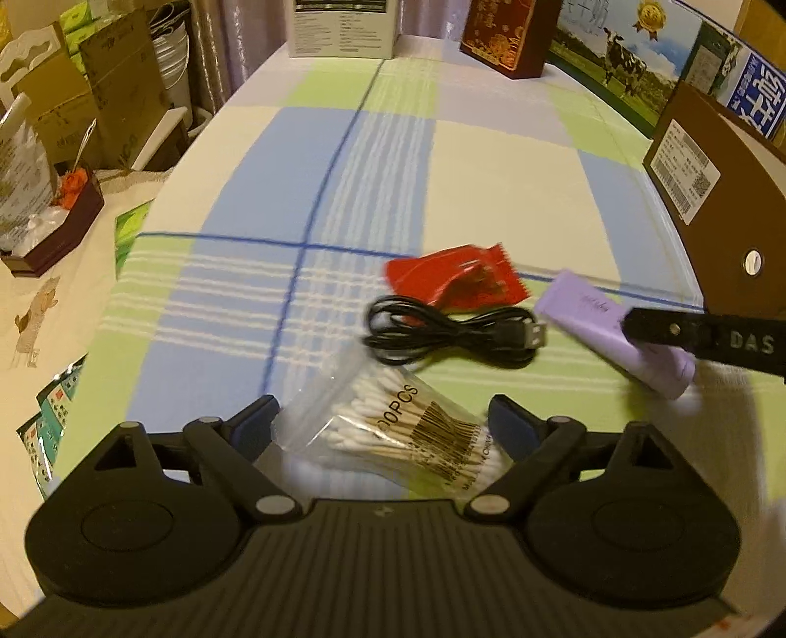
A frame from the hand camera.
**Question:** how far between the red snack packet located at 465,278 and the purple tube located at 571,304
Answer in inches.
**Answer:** 2.9 inches.

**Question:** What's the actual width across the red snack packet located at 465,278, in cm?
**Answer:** 3.4 centimetres.

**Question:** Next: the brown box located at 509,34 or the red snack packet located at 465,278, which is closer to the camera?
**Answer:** The red snack packet.

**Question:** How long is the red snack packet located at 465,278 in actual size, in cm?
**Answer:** 6.7 centimetres.

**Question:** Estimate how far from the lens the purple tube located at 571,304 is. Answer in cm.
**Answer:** 19.8 centimetres.

